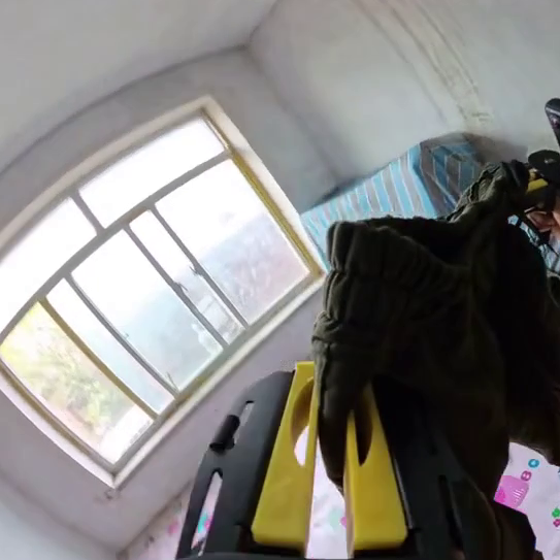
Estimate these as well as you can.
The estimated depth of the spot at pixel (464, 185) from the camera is 122 centimeters.
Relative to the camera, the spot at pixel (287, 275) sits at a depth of 267 centimeters.
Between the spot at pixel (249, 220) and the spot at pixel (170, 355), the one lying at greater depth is the spot at pixel (249, 220).
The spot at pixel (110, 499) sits 165 centimeters from the camera.
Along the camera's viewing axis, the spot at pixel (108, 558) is 144 centimeters out.
